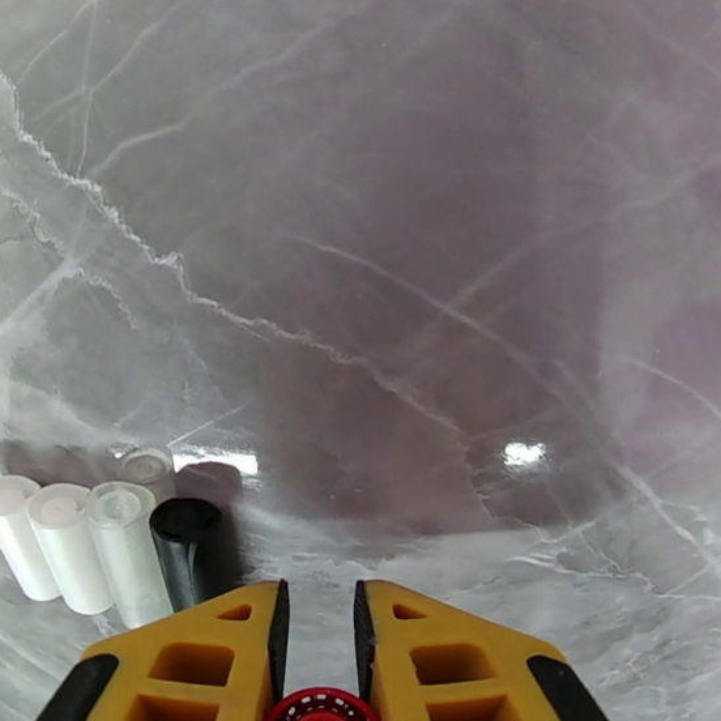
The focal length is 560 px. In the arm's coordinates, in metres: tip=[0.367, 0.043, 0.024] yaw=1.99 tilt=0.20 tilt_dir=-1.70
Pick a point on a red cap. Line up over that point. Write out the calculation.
Red cap: at (312, 703)
Spot straight below the gripper: (344, 542)
Error right in the picture ≈ 0.001 m
Error up in the picture ≈ 0.006 m (measured in the arm's xy plane; from this camera angle, the point appears below the landing spot)
Picture right, in the arm's axes = (cos(yaw), sin(yaw)) = (cos(1.99), sin(1.99)) = (-0.407, 0.913)
Picture up, in the arm's axes = (-sin(yaw), cos(yaw)) = (-0.913, -0.407)
Move = error right × picture right + error up × picture up = 0.001 × (-0.407, 0.913) + 0.006 × (-0.913, -0.407) = (-0.006, -0.002) m
New position = tip + move = (0.367, 0.043) + (-0.006, -0.002) = (0.361, 0.041) m
Length of the move = √((-0.006)² + (-0.002)²) = 0.006 m
Already lined up (within 0.02 m)? 0.006 < 0.02, so yes
